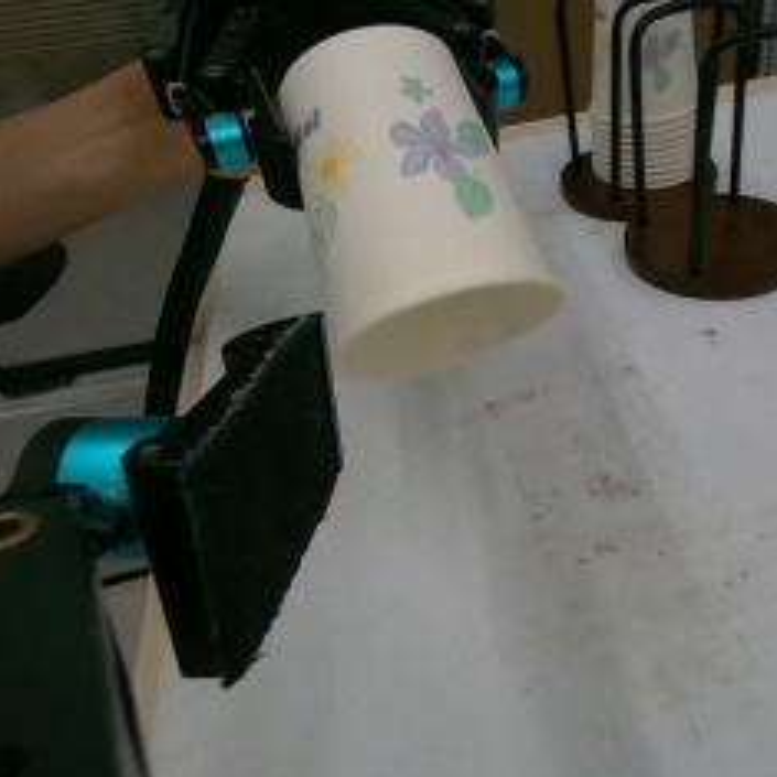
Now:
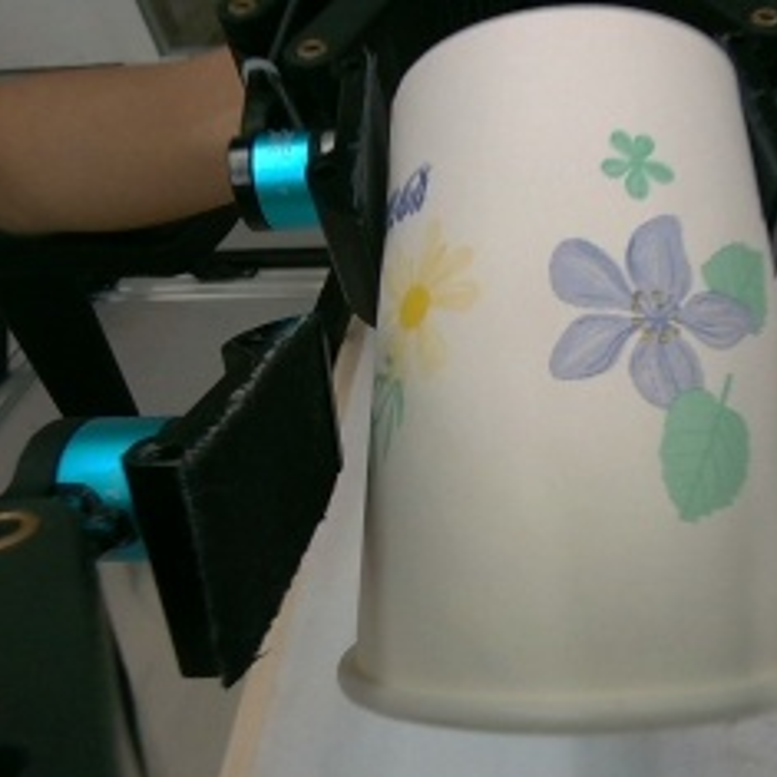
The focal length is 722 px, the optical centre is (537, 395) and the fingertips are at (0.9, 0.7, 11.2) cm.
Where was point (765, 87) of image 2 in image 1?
[467, 58]
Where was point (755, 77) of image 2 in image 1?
[461, 54]
